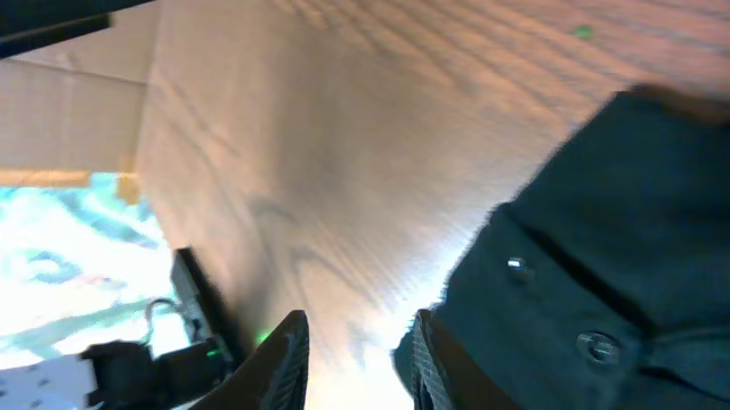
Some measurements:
How much does the wrist need to advance for the fingertips to be even with the garment at x=584, y=311, in cm? Return JSON.
Answer: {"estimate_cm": 5.5}
Tell me the sideways offset of the garment at x=584, y=311 relative to the end effector. Give it in cm. Return JSON. Positive means right.
Answer: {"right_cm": 9.7}
